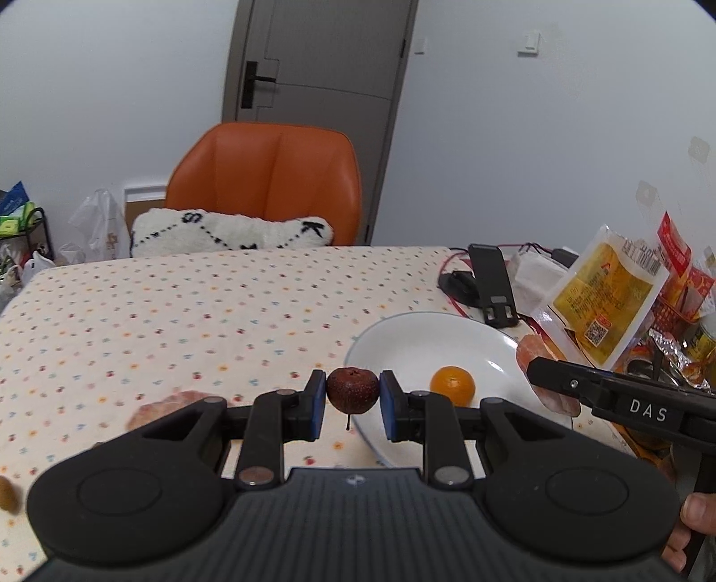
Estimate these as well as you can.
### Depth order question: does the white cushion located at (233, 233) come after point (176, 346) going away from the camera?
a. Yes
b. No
a

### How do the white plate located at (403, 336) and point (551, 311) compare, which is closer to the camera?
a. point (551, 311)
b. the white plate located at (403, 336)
b

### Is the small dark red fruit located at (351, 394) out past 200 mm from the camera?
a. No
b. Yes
a

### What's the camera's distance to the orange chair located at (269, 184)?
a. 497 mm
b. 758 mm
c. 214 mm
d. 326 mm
b

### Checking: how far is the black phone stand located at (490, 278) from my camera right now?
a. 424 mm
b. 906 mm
a

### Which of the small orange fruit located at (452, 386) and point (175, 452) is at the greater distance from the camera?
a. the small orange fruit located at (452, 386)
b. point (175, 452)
a

